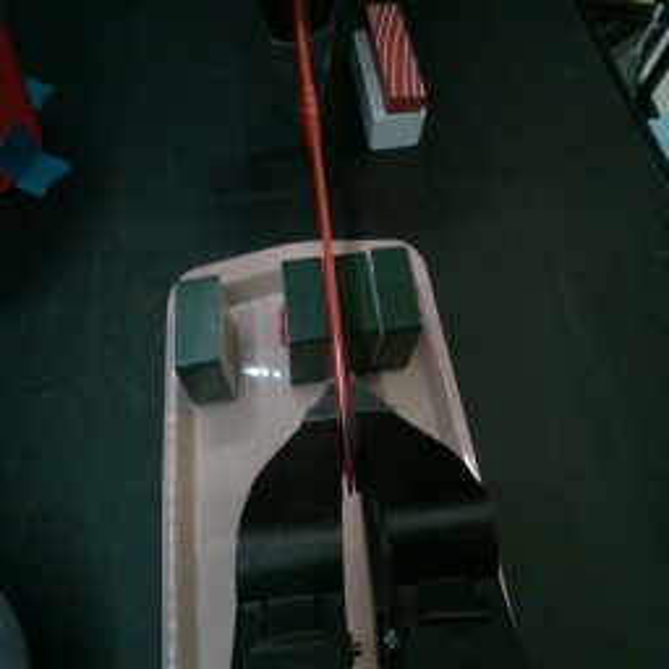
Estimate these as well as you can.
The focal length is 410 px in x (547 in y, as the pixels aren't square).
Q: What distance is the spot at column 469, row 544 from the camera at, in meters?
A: roughly 0.073 m
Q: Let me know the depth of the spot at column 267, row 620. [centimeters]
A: roughly 6.9 cm
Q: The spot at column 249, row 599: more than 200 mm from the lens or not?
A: no
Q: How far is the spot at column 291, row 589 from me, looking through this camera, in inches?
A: roughly 2.7 in
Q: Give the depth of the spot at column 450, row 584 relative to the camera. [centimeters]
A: roughly 7.3 cm
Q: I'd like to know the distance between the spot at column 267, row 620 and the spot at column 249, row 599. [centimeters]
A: roughly 0.4 cm
